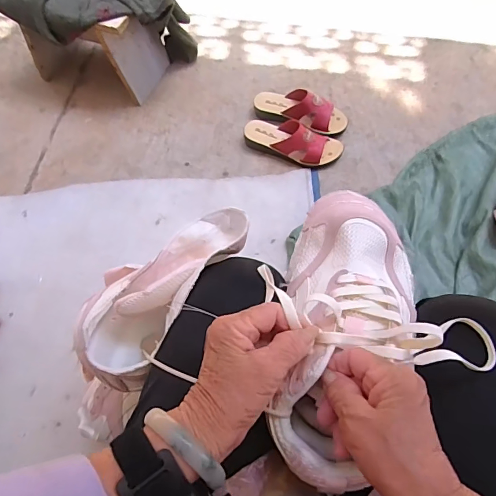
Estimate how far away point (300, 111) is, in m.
0.95
